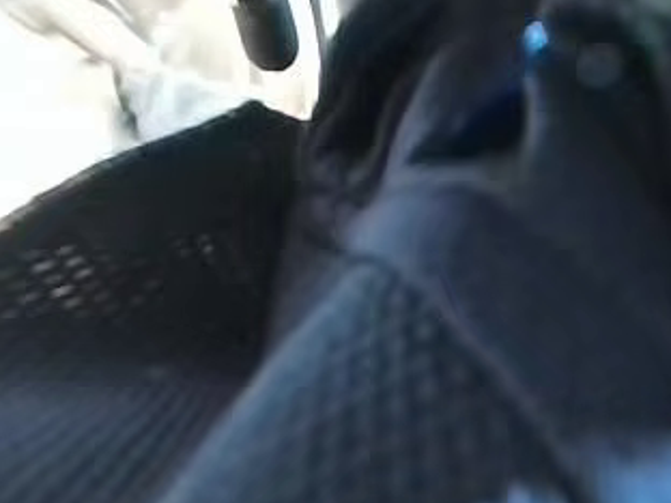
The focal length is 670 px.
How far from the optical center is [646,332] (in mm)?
59

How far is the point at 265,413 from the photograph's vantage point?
5.6 cm

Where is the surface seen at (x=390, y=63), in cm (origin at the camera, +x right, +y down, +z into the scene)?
(0.7, -2.5, 9.0)

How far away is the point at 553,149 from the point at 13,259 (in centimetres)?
5.9

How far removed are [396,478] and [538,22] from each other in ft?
0.184

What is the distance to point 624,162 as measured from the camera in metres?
0.068

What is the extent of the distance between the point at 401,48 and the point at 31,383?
0.195 feet

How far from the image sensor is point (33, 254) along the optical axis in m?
0.076

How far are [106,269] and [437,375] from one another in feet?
0.138

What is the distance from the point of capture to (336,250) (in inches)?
2.87

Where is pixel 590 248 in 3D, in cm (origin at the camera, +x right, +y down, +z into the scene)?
(2.4, 0.0, 6.3)

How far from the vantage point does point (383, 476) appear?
0.163 feet

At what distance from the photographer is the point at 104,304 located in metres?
0.075

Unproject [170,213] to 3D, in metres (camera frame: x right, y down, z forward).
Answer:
(-0.020, -0.005, 0.083)

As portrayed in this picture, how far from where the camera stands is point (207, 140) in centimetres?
9.3

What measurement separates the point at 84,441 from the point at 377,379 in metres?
0.027

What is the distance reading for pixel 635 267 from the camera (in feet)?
0.205

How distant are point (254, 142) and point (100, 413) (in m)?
0.043
